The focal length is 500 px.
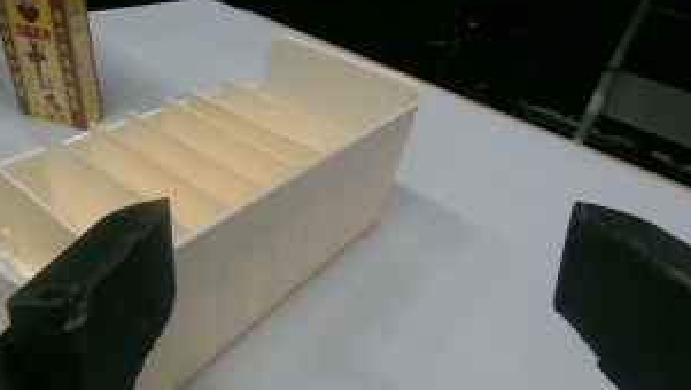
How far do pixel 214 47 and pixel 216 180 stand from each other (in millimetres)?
359

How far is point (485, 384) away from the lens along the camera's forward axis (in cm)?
24.5

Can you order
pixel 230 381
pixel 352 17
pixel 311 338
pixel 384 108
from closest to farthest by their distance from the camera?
pixel 230 381 < pixel 311 338 < pixel 384 108 < pixel 352 17

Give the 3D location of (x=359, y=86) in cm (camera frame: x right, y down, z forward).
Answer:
(0.8, -6.8, 31.5)

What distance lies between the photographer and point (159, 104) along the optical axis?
42.7 cm

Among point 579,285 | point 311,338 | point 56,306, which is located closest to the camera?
point 56,306

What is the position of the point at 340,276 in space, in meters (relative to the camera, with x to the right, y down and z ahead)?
(-0.003, 0.047, 0.289)

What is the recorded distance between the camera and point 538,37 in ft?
6.27

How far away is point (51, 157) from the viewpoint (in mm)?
249

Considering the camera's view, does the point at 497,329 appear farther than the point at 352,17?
No

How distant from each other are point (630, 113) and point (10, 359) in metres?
1.82

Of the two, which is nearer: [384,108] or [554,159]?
[384,108]

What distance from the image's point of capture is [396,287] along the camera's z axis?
11.42 inches

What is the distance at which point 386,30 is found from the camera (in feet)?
6.72

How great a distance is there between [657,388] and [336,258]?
23.5cm

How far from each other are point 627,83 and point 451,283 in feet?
5.06

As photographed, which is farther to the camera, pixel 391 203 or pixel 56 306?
pixel 391 203

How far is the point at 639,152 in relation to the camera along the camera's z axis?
72.76 inches

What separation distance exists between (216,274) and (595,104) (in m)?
1.64

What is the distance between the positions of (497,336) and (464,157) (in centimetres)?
19.5

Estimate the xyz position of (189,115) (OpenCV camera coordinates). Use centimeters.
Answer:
(-9.6, -4.8, 30.2)

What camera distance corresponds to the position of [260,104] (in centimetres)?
32.2

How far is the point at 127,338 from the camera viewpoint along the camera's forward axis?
7.4 cm
